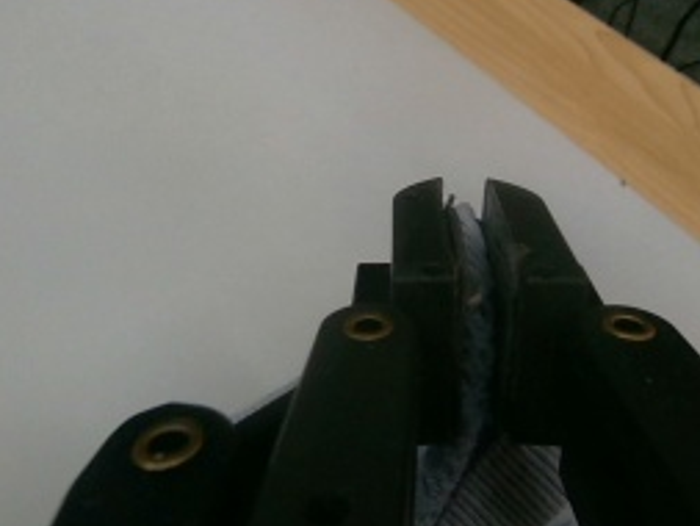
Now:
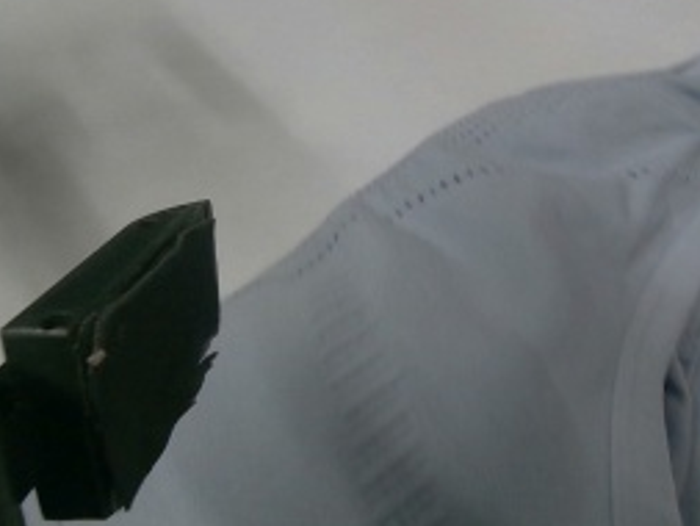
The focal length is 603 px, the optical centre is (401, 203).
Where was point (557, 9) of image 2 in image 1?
hidden
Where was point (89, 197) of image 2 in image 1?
out of view
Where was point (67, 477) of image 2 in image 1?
on the gripper
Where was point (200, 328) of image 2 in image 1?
on the gripper
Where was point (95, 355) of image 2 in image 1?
on the gripper
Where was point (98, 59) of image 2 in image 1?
out of view
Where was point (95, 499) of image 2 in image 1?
on the gripper
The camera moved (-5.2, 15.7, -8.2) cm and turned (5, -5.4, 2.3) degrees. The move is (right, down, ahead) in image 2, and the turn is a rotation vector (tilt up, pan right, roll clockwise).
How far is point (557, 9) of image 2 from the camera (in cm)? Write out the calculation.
Match in image 1: hidden, so can't triangulate
Estimated depth ≈ 30.7 cm
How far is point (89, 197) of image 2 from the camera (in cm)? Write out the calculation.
Match in image 1: out of view, so can't triangulate
Estimated depth ≈ 25.7 cm
